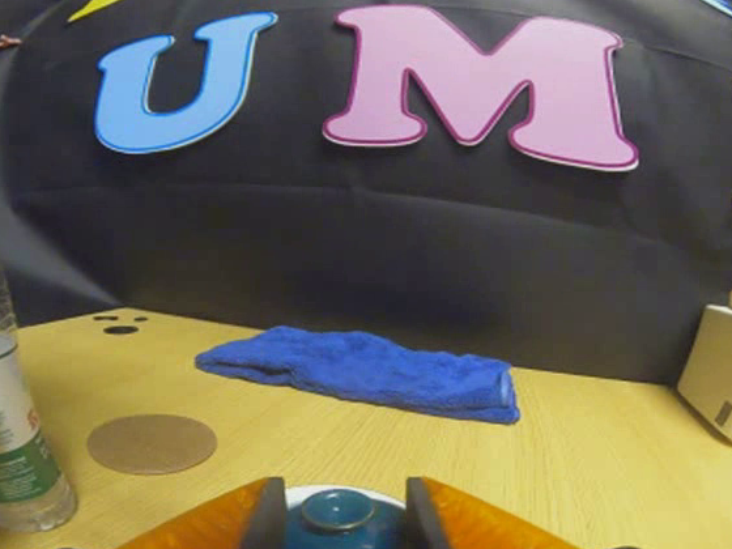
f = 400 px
Q1. Report the depth value at the folded blue towel at x=364, y=373.
A1. 410 mm.

Q2. Find the wooden table. Give the pixel, then the depth in mm.
A2. x=618, y=467, 237 mm

Q3. What's the range from the camera to pixel x=514, y=225?
A3. 444 mm.

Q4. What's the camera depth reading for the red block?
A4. I don't see a red block.

Q5. Point to the round brown coaster, then give the depth in mm.
A5. x=152, y=443, 227 mm

